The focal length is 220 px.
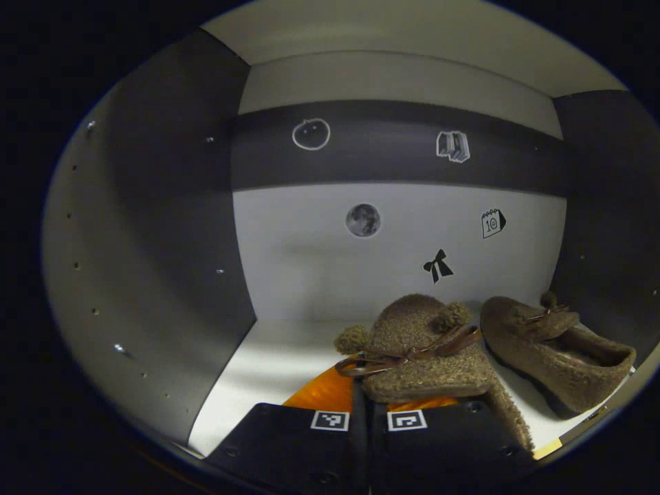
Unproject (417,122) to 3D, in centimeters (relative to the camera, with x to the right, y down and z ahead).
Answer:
(9.4, -16.8, 20.3)

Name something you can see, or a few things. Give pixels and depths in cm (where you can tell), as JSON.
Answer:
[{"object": "white shelf", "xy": [273, 364], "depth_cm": 21.5}, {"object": "brown fuzzy shoe", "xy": [421, 350], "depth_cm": 10.1}, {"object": "shoe cabinet", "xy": [156, 227]}, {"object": "back wall", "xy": [315, 255], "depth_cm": 26.8}]

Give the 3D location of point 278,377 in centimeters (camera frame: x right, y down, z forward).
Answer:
(-6.2, 15.6, 19.5)

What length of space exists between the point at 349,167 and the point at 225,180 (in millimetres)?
148

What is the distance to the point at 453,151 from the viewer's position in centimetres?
20.7

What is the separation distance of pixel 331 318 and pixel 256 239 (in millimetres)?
158

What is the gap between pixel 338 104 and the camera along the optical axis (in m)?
0.209

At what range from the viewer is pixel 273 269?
0.915 ft

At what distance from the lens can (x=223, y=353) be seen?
0.201 metres

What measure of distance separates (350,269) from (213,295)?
0.546 feet

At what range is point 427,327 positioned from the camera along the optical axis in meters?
0.124

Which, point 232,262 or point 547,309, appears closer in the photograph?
point 547,309

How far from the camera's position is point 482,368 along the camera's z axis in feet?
0.254

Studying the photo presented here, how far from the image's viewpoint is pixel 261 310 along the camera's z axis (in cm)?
30.0

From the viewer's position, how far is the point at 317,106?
0.212 meters

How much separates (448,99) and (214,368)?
44.2 centimetres

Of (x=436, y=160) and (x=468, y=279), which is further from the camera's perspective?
(x=468, y=279)

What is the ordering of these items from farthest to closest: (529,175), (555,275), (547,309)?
(555,275), (529,175), (547,309)
